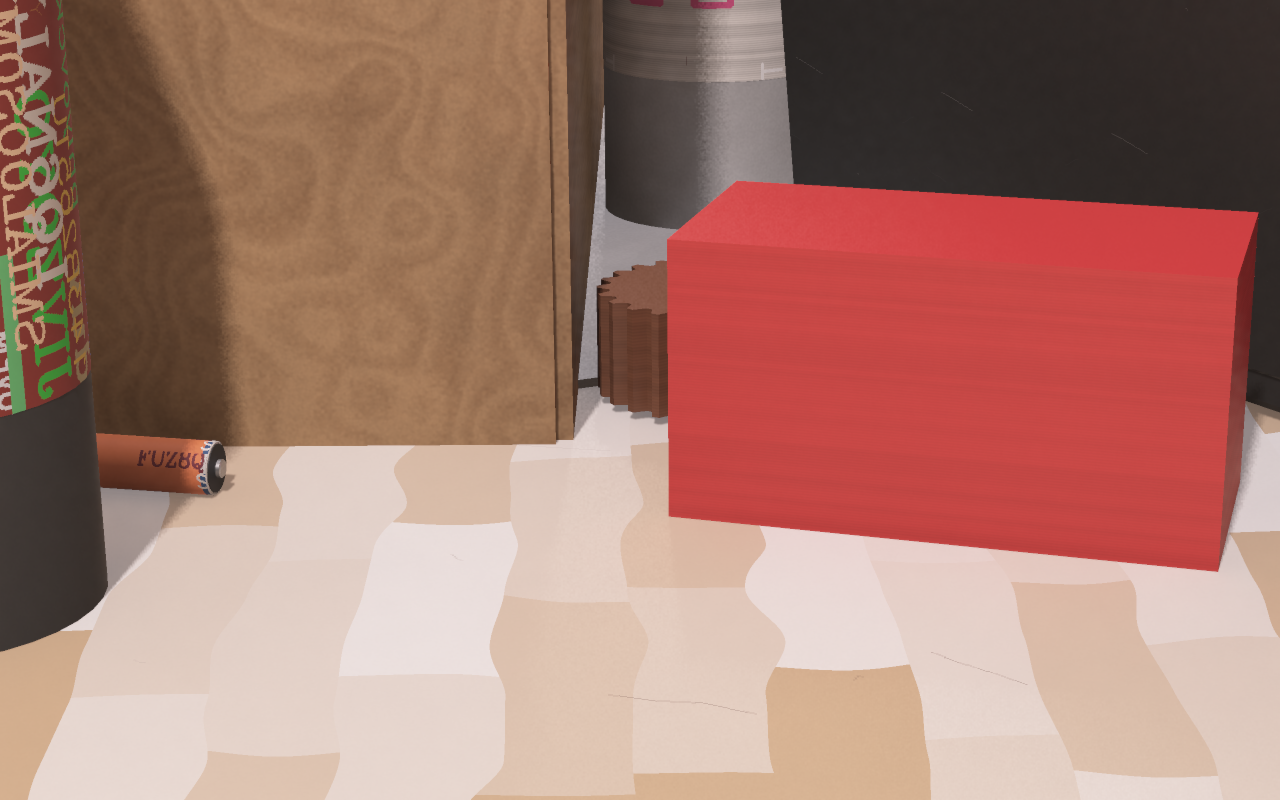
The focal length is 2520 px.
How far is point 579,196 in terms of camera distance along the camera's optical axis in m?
0.566

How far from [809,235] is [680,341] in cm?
3.0

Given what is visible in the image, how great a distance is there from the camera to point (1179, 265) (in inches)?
17.17

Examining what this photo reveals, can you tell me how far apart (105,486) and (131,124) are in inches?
2.79

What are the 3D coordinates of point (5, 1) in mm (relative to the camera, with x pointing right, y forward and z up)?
(-98, 391, 62)

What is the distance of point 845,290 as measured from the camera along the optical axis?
449 mm

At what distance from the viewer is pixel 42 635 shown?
0.421 m

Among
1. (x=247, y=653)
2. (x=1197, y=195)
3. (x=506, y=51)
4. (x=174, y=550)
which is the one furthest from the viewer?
(x=1197, y=195)

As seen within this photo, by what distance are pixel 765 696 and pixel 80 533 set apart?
4.75 inches

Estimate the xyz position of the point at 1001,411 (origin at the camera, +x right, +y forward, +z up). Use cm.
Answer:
(6.4, 44.7, -0.2)

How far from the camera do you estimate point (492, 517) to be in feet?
1.554

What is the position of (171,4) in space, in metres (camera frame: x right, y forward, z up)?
(-0.090, 0.486, 0.076)

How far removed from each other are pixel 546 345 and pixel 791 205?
2.38 inches

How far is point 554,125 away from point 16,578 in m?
0.144

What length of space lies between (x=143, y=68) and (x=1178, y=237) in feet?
0.656

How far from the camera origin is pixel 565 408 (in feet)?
1.685

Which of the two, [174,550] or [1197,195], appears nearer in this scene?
[174,550]

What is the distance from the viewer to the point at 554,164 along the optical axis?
49.8cm

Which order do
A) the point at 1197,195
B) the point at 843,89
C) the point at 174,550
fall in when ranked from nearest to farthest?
the point at 174,550
the point at 1197,195
the point at 843,89

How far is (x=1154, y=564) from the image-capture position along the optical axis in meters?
0.447

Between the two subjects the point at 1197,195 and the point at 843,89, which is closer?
the point at 1197,195

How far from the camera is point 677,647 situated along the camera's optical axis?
415mm

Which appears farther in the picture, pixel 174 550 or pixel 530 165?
pixel 530 165
